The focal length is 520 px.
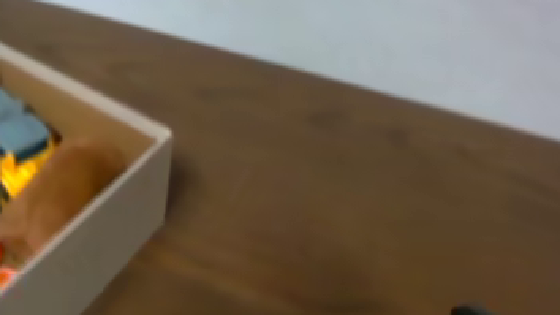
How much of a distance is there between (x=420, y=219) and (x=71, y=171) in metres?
0.329

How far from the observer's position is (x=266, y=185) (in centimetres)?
49.7

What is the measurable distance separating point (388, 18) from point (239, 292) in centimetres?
36.3

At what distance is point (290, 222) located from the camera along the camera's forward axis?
47.0cm

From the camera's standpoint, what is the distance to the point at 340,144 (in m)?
0.570

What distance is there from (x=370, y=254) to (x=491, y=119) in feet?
0.959

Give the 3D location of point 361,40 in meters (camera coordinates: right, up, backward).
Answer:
(0.093, 0.138, -0.624)

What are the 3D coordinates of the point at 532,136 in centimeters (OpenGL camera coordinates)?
(29.5, 2.5, -66.2)

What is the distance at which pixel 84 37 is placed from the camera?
0.615m

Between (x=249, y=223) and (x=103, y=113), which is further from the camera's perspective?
(x=249, y=223)

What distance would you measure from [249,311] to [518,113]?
0.431 m

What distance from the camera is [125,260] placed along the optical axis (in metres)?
0.387

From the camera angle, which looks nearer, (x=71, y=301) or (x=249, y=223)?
(x=71, y=301)

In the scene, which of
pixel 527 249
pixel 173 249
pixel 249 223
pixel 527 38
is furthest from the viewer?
pixel 527 38

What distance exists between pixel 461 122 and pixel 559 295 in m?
0.235

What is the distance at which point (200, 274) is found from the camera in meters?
0.406

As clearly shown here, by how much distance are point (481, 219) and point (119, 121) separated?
360mm

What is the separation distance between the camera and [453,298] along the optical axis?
1.480 feet

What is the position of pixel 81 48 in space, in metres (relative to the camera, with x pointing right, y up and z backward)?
(-0.242, 0.133, -0.596)

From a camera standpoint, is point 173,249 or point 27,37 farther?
point 27,37

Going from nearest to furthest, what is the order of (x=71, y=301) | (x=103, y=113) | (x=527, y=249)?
(x=71, y=301), (x=103, y=113), (x=527, y=249)

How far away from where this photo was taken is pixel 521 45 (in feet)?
1.966

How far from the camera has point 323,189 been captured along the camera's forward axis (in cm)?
51.2
